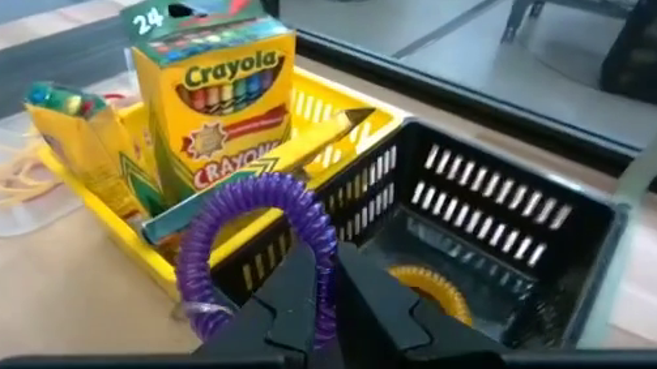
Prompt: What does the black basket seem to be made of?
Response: The black basket seems to be made of plastic.

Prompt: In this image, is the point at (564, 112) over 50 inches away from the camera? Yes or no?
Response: Yes.

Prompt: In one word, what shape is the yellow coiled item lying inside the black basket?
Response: Ring

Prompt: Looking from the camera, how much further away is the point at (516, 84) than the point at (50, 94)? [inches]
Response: Around 80.3 inches deeper.

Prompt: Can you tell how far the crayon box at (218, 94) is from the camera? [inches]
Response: About 7.6 inches from the camera.

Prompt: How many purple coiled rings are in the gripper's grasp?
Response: One purple ring

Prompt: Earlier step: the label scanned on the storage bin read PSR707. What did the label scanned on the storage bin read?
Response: It read PSR707

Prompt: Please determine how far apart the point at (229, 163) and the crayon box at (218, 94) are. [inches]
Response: 1.5 inches

